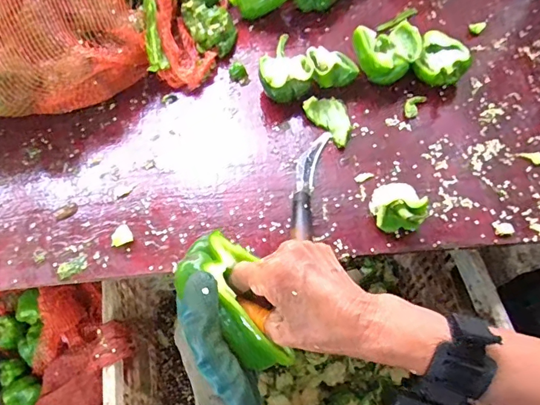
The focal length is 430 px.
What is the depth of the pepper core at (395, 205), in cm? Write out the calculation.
Endpoints: (369, 208), (429, 208)
Physical span: about 7.3 cm
Span in pixels = 429 - 369 = 60 px
Distance from the camera = focal length * physical span / span in pixels = 430 * 7.3 / 60 = 52.3 cm
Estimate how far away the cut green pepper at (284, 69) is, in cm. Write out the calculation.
Endpoints: (264, 55), (303, 96)
Physical span: about 8.5 cm
Span in pixels = sqrt((303 - 264)^2 + (96 - 55)^2) = 57 px
Distance from the camera = focal length * physical span / span in pixels = 430 * 8.5 / 57 = 64.1 cm
